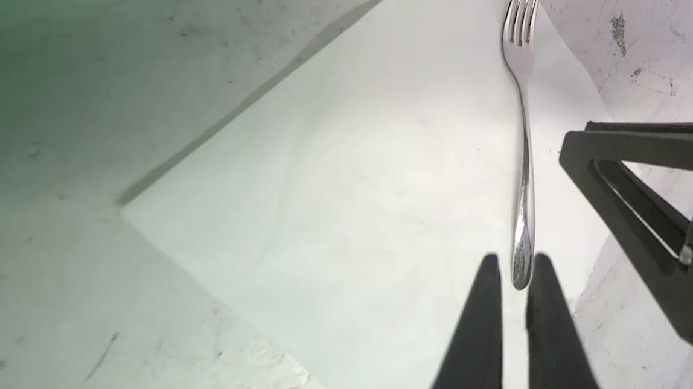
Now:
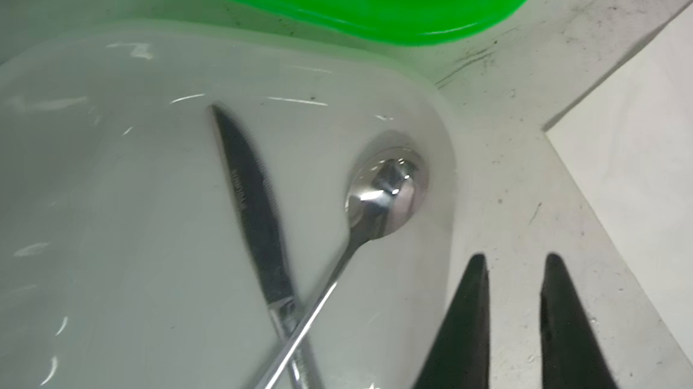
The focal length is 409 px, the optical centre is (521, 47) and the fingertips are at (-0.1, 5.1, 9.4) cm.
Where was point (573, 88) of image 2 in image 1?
[198, 117]
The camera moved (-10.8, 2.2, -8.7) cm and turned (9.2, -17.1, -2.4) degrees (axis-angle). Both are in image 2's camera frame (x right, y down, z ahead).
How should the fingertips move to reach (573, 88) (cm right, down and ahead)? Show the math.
In image 1: (198, 117)
Lens distortion: small
Corrected for the turn = (198, 117) rotated by (-9.2, 17.1, 2.4) degrees = (352, 160)
Parallax in x = 352 - 573 = -221 px
Pixels from centre = 352 - 521 = -169 px
Depth = (focal length · move right - pixels from centre · move ahead) / parallax = (409 · (-10.8) - (-169) · (-8.7)) / (-221) = (-4417.2 - 1470.3) / (-221) = -5887.5 / (-221) = 26.6 cm
Right of the camera ≈ 3.4 cm
Down from the camera ≈ 2.5 cm
Offset = (right, down, depth) - fingertips = (3.4, 2.5, 26.6) - (-0.1, 5.1, 9.4) = (3.5, -2.6, 17.2) cm
Would the fingertips close on that exact spot? no
